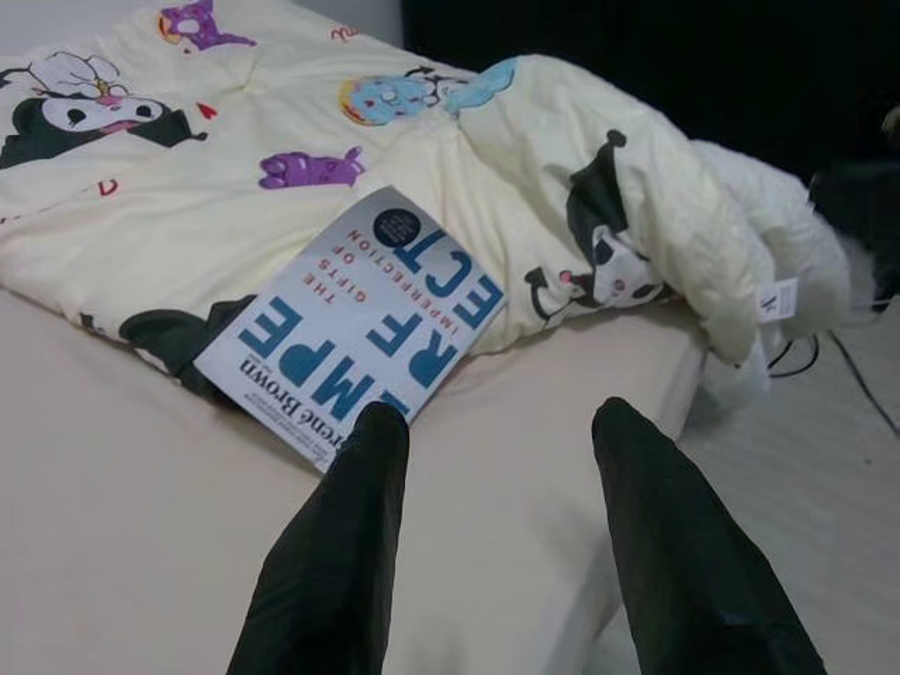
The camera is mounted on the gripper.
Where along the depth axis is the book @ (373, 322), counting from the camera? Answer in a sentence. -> The book @ (373, 322) appears at a camera distance of 41.6 cm.
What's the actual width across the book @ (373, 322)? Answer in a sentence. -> The span of the book @ (373, 322) from edge to edge is 18.5 cm.
